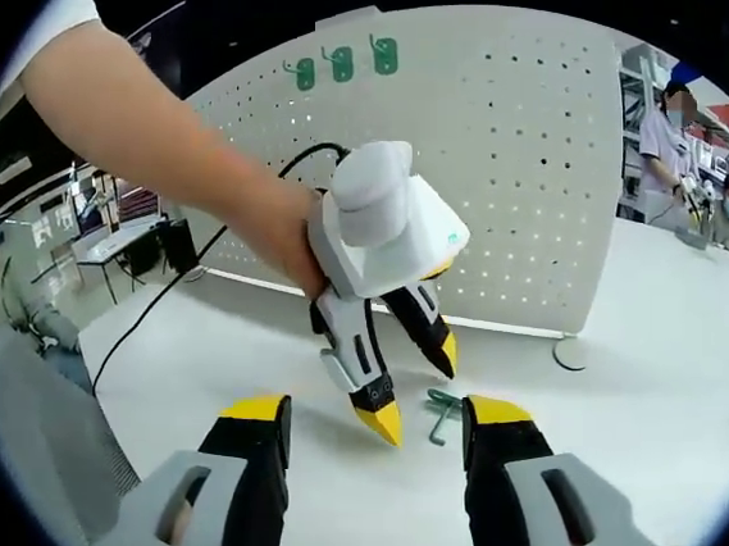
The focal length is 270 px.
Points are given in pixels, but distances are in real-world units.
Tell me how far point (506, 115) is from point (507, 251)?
14.1 centimetres

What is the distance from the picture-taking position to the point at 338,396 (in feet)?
0.81

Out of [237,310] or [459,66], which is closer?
[459,66]

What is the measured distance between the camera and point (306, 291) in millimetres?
172

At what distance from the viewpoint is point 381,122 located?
254 mm

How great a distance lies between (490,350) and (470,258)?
0.356 ft

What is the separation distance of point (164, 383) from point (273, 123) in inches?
14.34

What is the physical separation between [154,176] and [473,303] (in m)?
0.33

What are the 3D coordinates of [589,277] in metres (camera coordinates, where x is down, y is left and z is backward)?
(0.005, -0.249, -0.225)

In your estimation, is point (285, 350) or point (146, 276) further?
point (146, 276)

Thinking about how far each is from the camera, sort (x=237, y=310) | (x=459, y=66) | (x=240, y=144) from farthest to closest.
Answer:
(x=237, y=310) → (x=240, y=144) → (x=459, y=66)

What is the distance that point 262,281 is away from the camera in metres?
0.46

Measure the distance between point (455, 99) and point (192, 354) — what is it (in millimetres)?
434

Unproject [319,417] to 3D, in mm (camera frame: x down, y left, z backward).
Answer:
(133, 42, -224)

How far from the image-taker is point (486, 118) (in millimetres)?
209

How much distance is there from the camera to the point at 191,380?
262mm

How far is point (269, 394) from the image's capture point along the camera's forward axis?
0.25 m

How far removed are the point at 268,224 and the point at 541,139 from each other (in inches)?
9.79

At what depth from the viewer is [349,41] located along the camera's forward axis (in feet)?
0.71

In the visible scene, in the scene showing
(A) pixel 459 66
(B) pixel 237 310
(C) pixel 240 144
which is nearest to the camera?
(A) pixel 459 66

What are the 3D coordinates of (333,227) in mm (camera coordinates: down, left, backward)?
(-24, 16, -142)

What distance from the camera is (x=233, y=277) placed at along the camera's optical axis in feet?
1.64
